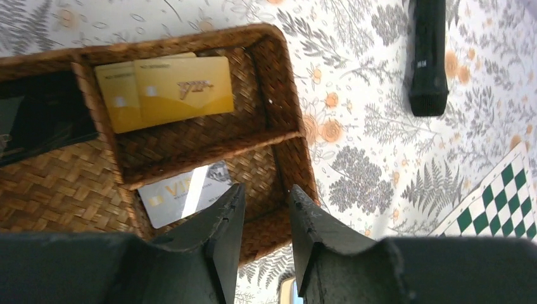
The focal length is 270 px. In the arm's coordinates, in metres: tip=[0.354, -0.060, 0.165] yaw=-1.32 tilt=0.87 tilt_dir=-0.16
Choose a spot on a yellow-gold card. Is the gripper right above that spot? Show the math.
Yellow-gold card: pixel (185, 92)
Where the gripper would land: (205, 159)
Gap right in the picture ≈ -0.022 m
Gap up in the picture ≈ 0.067 m
Picture right, in the arm's axes = (cos(yaw), sin(yaw)) = (cos(-1.32), sin(-1.32)) = (0.248, -0.969)
Picture up, in the arm's axes = (-sin(yaw), cos(yaw)) = (0.969, 0.248)
Move = gap right × picture right + gap up × picture up = -0.022 × (0.248, -0.969) + 0.067 × (0.969, 0.248) = (0.059, 0.038) m
Target = tip + move = (0.354, -0.060) + (0.059, 0.038) = (0.413, -0.022) m
Length of the move = √(0.059² + 0.038²) = 0.070 m
Lined up (within 0.02 m)? 0.070 ≥ 0.02, so no
